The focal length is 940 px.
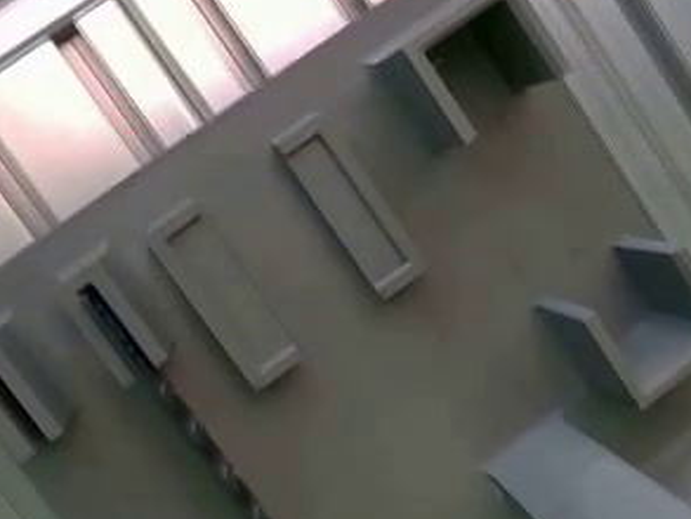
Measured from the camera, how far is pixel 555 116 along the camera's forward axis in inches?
11.97

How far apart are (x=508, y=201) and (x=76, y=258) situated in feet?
0.449

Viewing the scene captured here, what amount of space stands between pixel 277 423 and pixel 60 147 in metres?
0.110

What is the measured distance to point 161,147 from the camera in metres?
0.291

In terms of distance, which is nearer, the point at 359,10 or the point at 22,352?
the point at 22,352

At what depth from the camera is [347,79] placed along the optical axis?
0.292 metres

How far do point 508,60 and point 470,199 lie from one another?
0.150 feet

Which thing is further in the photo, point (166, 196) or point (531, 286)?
point (531, 286)

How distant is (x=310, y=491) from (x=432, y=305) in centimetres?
7.1

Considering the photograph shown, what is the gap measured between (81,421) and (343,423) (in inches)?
3.21

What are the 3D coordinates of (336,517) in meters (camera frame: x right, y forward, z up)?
(-0.003, 0.305, -0.083)

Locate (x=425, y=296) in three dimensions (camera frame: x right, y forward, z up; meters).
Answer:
(0.026, 0.302, -0.011)

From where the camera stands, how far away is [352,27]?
29.1cm

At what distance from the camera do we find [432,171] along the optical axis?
11.75 inches

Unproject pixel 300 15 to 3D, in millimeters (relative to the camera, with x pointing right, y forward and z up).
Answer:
(-14, 294, 77)

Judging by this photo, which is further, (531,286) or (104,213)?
(531,286)

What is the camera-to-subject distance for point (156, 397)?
29.1 centimetres

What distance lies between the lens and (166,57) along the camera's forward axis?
28.9 centimetres

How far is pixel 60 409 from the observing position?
274 mm

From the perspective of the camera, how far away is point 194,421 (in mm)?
291
